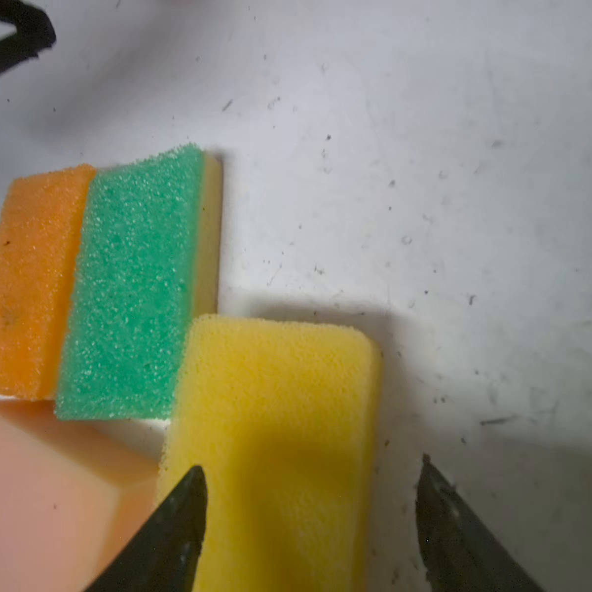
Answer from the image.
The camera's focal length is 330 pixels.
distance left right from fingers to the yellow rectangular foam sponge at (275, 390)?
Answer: 11 mm left
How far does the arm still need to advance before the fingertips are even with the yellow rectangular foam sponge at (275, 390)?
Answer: 22 mm
